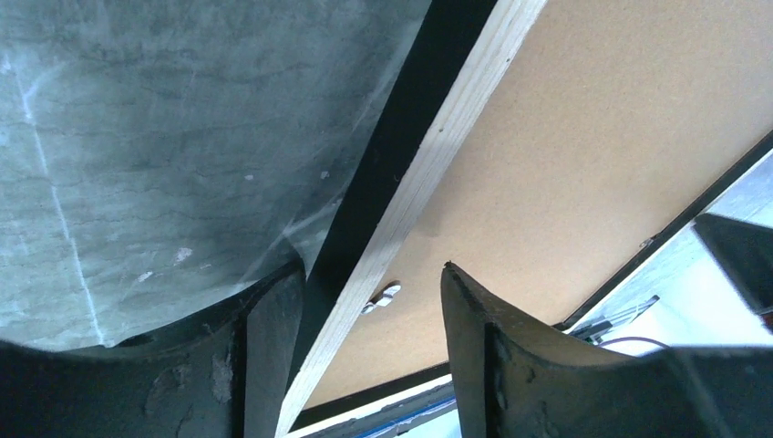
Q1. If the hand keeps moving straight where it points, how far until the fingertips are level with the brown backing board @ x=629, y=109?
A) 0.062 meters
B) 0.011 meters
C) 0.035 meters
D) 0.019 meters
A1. A

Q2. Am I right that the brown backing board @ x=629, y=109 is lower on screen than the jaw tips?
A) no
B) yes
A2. A

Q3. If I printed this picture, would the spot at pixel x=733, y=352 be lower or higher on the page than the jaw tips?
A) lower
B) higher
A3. A

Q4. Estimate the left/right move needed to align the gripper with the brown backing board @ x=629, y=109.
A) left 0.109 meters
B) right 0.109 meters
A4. B

